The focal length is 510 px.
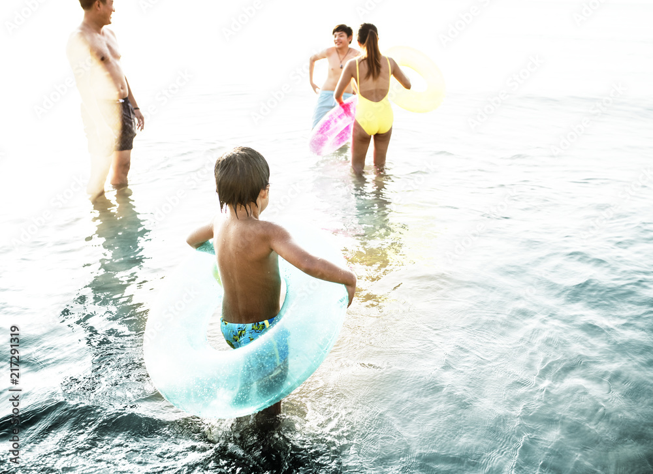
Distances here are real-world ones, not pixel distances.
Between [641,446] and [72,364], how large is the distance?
3130 millimetres

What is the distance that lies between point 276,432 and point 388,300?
4.78 ft

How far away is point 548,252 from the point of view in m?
4.44

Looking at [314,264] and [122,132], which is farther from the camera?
[122,132]

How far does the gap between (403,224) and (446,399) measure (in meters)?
2.38

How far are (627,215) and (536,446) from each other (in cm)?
346

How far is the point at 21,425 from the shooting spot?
2.63m

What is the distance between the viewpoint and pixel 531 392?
9.46 ft

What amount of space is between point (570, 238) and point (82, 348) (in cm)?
407

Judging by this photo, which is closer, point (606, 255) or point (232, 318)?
point (232, 318)

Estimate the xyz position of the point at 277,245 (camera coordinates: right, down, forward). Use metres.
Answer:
(-0.21, 0.04, 2.21)

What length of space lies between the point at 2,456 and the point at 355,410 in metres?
1.72

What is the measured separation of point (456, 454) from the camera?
8.21ft

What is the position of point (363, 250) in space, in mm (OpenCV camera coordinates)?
(318, 115, 4441)

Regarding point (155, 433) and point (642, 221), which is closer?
point (155, 433)

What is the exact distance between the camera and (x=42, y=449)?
250cm

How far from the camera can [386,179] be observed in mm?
6125

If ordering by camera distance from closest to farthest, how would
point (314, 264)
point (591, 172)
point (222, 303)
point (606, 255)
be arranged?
1. point (314, 264)
2. point (222, 303)
3. point (606, 255)
4. point (591, 172)

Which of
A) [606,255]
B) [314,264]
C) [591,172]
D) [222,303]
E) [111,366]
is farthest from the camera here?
[591,172]

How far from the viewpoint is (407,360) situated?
313 centimetres

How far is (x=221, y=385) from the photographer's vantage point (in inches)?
87.8

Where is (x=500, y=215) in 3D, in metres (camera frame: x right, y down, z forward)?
(1.75, -0.21, 5.18)

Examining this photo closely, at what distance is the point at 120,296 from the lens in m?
3.78
